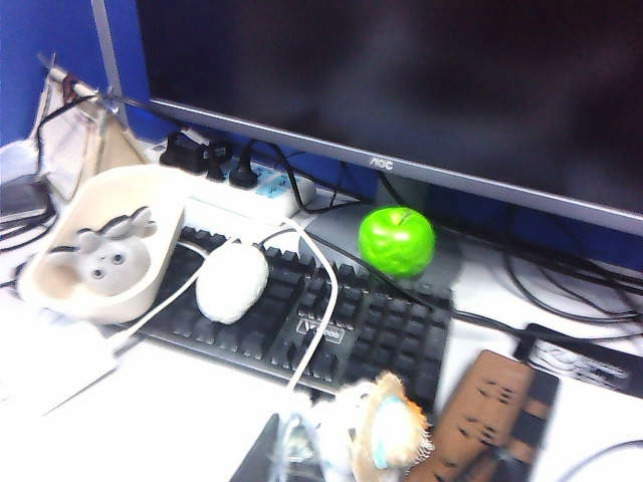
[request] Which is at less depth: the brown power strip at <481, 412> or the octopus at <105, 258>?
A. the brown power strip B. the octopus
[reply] A
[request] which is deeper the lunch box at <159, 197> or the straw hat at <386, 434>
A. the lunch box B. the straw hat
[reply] A
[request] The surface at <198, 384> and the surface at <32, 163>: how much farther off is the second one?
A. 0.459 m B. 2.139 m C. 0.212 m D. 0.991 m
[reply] C
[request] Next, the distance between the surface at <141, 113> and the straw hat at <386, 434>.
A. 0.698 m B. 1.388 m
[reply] A
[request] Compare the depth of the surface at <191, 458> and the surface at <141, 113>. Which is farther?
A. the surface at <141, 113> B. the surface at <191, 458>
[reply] A
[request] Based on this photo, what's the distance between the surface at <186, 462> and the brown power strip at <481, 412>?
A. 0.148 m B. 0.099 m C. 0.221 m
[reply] C
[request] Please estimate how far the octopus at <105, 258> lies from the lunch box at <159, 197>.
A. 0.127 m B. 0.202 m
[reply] A
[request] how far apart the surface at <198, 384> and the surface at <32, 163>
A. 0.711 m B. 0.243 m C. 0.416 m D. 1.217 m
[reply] C
